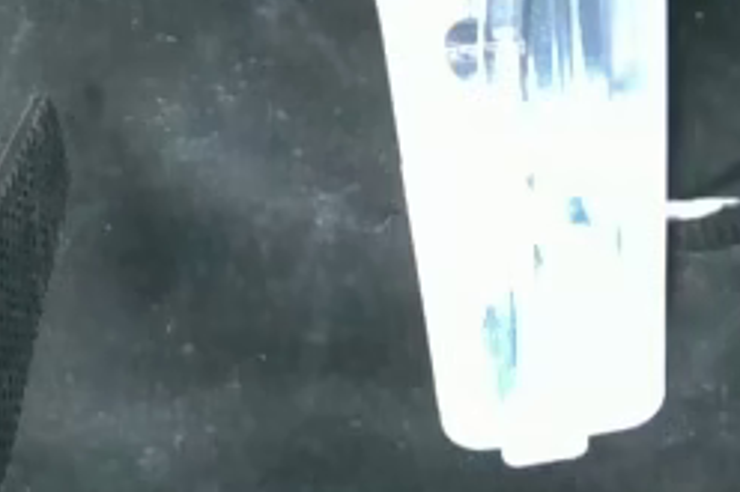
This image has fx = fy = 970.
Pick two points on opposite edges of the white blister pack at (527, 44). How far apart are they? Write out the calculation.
Physical span: about 3.6 cm
Opposite edges: (386, 44), (663, 44)
Span in pixels = 663 - 386 = 277 px
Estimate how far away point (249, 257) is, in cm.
14.8
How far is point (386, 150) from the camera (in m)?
0.139
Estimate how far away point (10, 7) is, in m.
0.125
